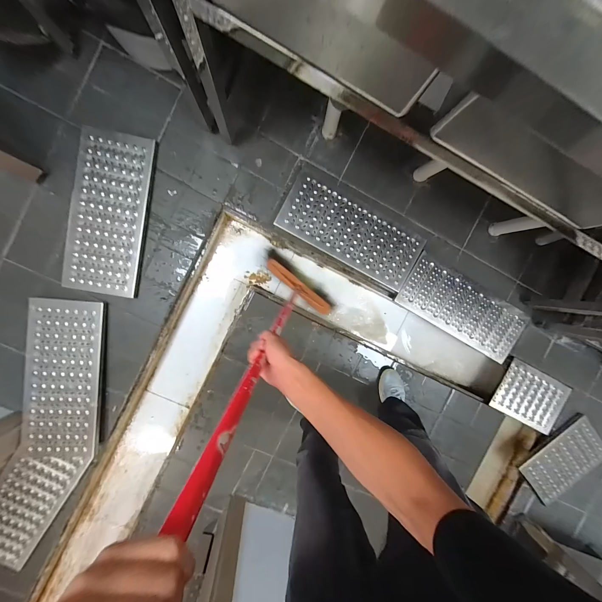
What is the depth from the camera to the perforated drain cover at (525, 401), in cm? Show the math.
Opposite edges: (500, 381), (560, 413)
Real span across the line of sight ≈ 29.3 cm
Apparent span = √((560 - 500)² + (413 - 381)²) = 68 px
Focal length ≈ 260 px
Depth = focal length · real span / apparent span = 260 · 29.3 / 68 = 112.0 cm
